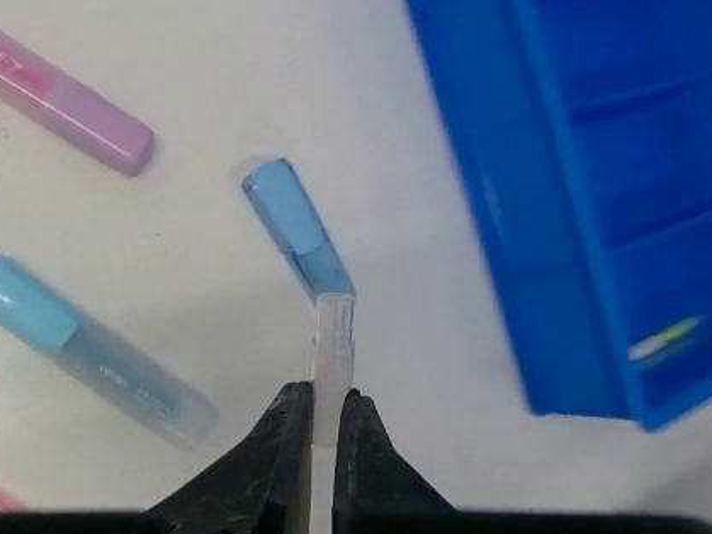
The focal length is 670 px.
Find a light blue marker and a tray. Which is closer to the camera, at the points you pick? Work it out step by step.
Light blue marker: at (84, 347), depth ≈ 28.5 cm
Tray: at (627, 174), depth ≈ 45.4 cm
Compare the depths: 28.5 < 45.4
Closer: light blue marker
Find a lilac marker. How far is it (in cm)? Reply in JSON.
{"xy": [16, 68], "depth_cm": 27.7}
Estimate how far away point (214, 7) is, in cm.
33.2
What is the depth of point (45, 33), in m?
0.295
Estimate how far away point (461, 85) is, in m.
0.366
